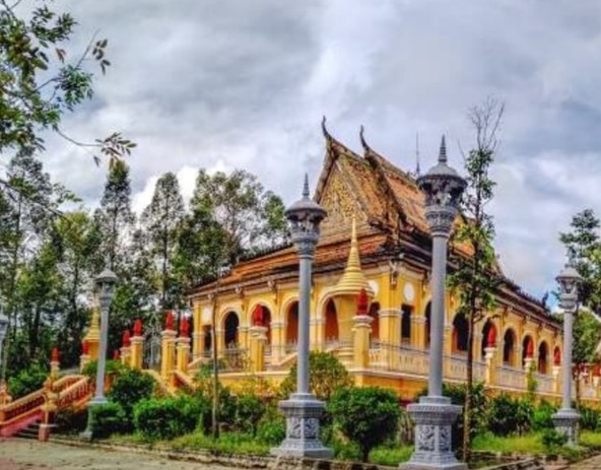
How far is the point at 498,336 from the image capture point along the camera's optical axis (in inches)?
998

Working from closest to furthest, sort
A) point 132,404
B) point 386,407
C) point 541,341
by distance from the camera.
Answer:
1. point 386,407
2. point 132,404
3. point 541,341

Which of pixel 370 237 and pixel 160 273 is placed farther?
pixel 160 273

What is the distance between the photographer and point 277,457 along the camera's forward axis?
11.0 metres

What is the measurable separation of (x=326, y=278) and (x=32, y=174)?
1259 cm

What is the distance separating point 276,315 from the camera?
2367cm

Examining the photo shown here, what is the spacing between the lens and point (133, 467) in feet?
37.1

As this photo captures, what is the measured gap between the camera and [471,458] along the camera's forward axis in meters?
11.7

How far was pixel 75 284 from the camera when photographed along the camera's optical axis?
117ft

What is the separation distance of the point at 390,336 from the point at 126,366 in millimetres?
6501

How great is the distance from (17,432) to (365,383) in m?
8.38

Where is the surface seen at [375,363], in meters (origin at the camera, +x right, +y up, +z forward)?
(1.51, -2.60, 16.76)

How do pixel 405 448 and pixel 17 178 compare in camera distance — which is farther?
pixel 405 448

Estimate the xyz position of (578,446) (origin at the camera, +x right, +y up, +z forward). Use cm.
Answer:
(500, -380, 1493)

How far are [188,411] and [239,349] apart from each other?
5863 mm

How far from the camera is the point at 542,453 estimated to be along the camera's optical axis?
1301cm

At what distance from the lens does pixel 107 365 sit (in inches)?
805

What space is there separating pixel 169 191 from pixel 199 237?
9550 millimetres

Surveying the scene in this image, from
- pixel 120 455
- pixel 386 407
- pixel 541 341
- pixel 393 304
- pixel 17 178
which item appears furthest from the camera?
pixel 541 341

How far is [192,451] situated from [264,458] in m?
1.65

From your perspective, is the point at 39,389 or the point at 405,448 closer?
the point at 405,448

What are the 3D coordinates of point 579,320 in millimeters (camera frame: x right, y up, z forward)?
(8762, -2681, 26069)

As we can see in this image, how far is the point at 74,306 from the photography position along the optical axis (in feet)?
116
